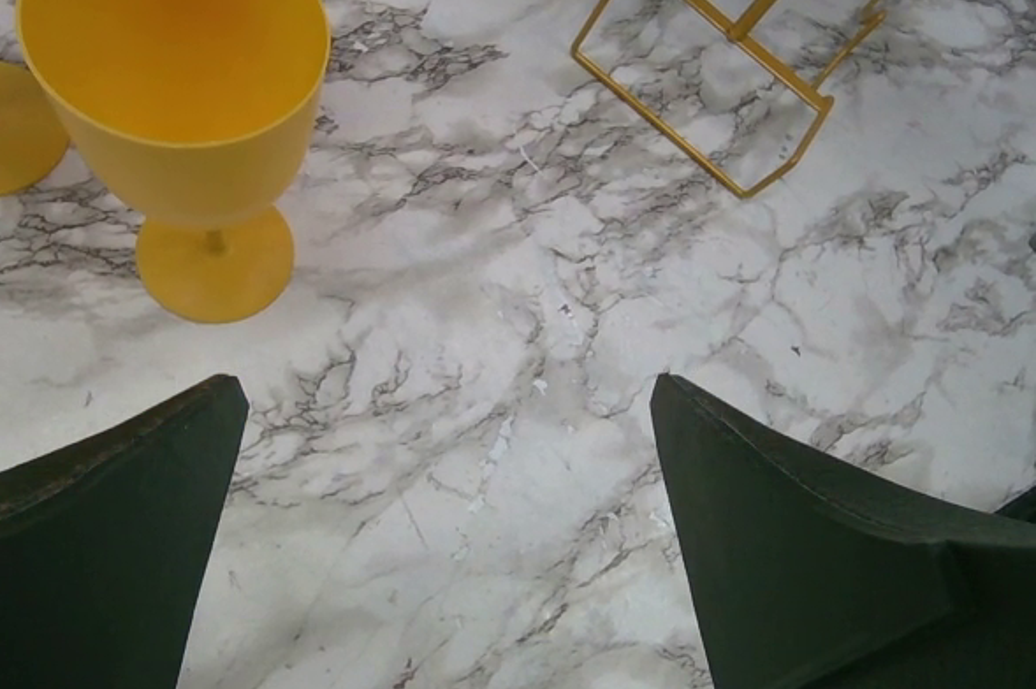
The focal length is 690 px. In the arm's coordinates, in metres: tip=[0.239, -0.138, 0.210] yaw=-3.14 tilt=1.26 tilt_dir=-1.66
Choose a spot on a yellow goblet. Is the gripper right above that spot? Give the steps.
Yellow goblet: pixel (175, 67)
Going straight down, the gripper lands at: (349, 490)
Error right in the image ≈ -0.086 m
Error up in the image ≈ 0.135 m
Image right, in the arm's axes = (cos(yaw), sin(yaw)) = (cos(-3.14), sin(-3.14)) = (-1.000, -0.002)
Image up, in the arm's axes = (-sin(yaw), cos(yaw)) = (0.002, -1.000)
Move = error right · image right + error up · image up = -0.086 · (-1.000, -0.002) + 0.135 · (0.002, -1.000) = (0.086, -0.135) m
Target = tip + move = (0.239, -0.138) + (0.086, -0.135) = (0.325, -0.273) m
Length of the move = √(0.086² + (-0.135)²) = 0.160 m
Lined up (within 0.02 m)? 0.160 ≥ 0.02, so no
